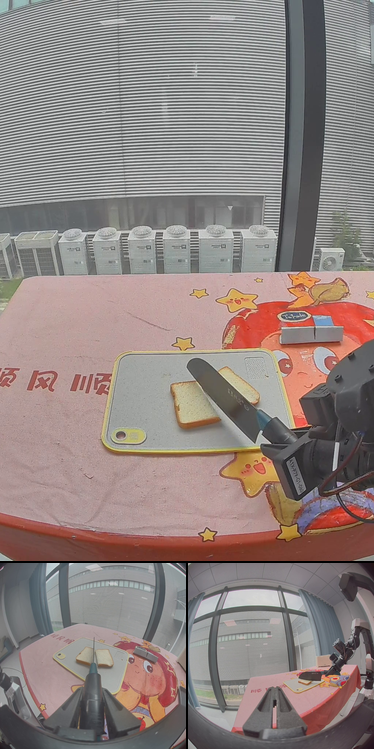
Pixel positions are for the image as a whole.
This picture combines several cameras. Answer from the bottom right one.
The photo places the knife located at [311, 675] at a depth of 40.3 cm.
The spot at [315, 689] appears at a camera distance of 30.9 cm.
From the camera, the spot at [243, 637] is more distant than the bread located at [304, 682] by 59.0 cm.
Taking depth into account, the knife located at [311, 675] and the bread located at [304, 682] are 6.3 cm apart.
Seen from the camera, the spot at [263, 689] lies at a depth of 35.9 cm.
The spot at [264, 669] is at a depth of 111.2 cm.
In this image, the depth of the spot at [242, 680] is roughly 96.5 cm.
